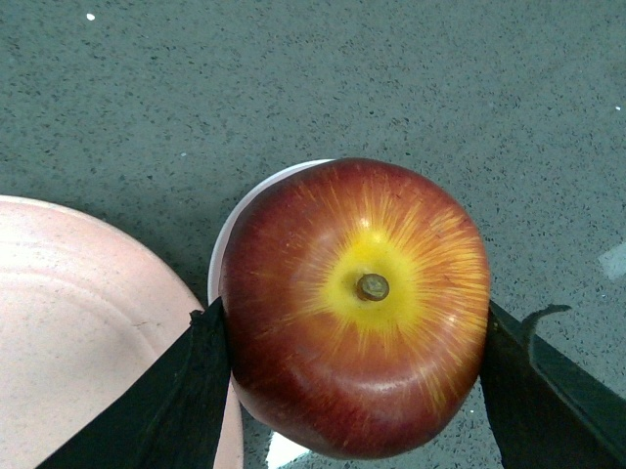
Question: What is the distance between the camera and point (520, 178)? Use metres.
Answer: I'd estimate 0.270m.

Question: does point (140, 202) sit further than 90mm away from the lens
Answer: Yes

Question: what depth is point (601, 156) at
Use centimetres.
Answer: Around 29.3cm.

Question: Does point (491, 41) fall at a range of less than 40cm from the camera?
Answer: Yes

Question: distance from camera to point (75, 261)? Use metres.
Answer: Approximately 0.180m.

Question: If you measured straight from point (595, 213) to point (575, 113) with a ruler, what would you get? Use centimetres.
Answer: That's roughly 8.3cm.

